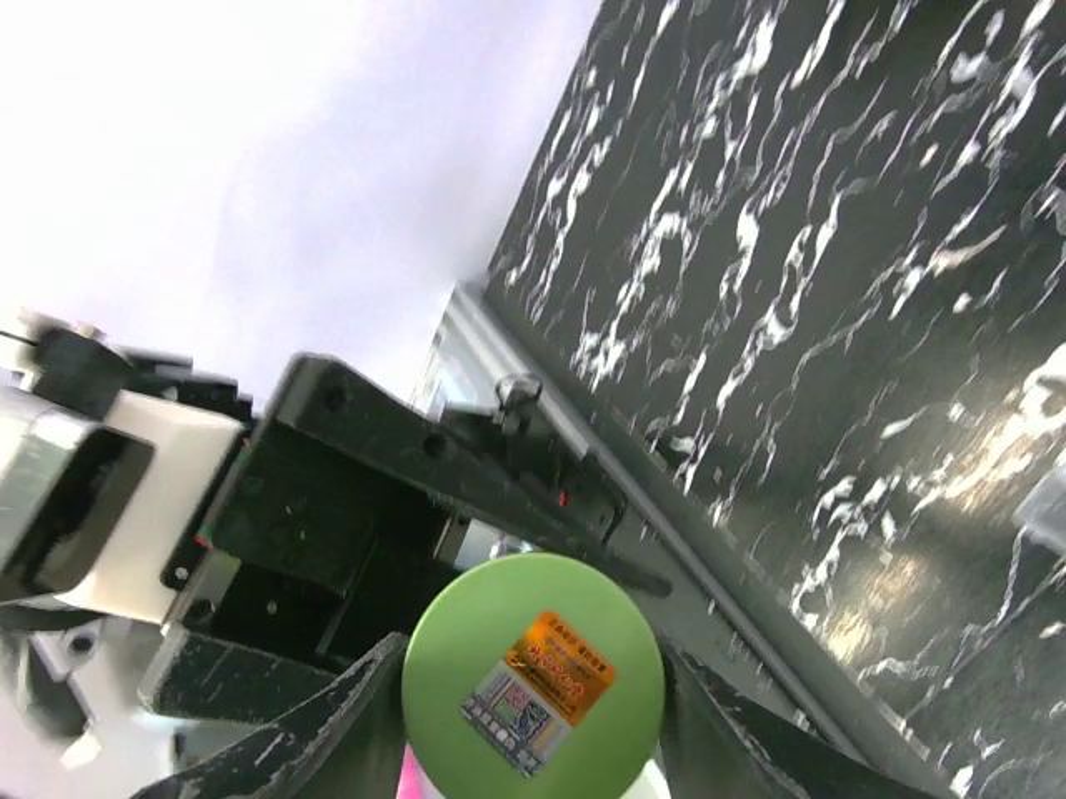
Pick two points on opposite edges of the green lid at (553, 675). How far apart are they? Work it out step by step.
Physical size ≈ 4.7 cm
Opposite edges: (403, 675), (663, 675)
Size in pixels = 663 - 403 = 260 px
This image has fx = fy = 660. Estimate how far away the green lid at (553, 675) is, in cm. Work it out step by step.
Depth = focal length × physical size / size in pixels = 660 × 4.7 / 260 = 11.9 cm
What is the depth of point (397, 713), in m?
0.118
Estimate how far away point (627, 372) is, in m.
0.517
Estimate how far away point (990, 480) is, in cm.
31.3
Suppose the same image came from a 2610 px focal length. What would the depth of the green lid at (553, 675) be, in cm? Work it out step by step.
Depth = focal length × physical size / size in pixels = 2610 × 4.7 / 260 = 47.2 cm
